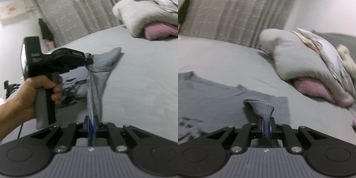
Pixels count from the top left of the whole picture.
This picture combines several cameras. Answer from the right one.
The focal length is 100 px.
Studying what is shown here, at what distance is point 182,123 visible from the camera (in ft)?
0.411

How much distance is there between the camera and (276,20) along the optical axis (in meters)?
1.963

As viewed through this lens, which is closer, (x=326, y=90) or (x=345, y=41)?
(x=326, y=90)

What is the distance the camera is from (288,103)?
33.1 cm

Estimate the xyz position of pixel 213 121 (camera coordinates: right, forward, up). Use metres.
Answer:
(-0.101, 0.165, -0.060)

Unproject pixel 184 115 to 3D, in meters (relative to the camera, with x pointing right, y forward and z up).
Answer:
(-0.156, 0.142, -0.048)

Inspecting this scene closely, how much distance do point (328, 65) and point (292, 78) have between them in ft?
0.707

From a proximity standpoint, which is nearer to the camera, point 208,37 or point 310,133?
point 310,133

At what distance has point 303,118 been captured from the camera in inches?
11.26

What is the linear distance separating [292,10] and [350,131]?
2646mm

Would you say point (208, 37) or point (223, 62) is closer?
point (223, 62)

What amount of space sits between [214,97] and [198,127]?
0.096 metres

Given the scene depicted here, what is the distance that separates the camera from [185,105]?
0.528 ft

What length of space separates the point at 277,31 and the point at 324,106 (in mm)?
670

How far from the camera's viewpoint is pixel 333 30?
1.000 m

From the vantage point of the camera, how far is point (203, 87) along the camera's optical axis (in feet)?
0.779

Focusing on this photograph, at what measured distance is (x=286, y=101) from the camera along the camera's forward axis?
33.8 cm
